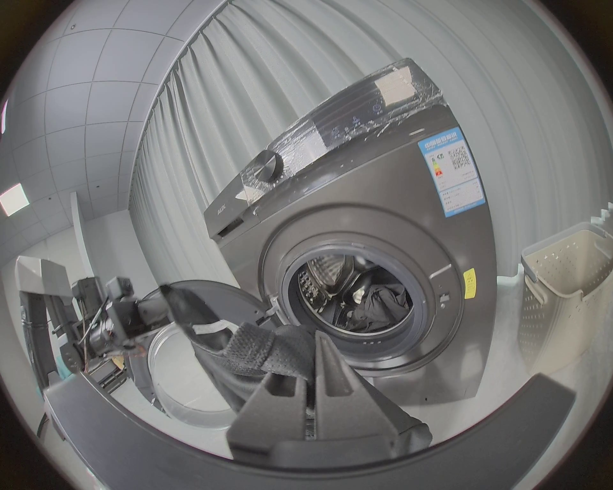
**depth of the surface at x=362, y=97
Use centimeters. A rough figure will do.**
Approximately 19 cm.

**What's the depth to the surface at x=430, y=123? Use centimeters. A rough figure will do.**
Maybe 16 cm.

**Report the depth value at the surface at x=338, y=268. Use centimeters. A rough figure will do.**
Estimated at 67 cm.

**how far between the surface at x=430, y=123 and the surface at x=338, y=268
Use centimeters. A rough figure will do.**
They're about 57 cm apart.

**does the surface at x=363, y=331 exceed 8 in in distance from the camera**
Yes

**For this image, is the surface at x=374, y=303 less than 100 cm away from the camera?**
Yes

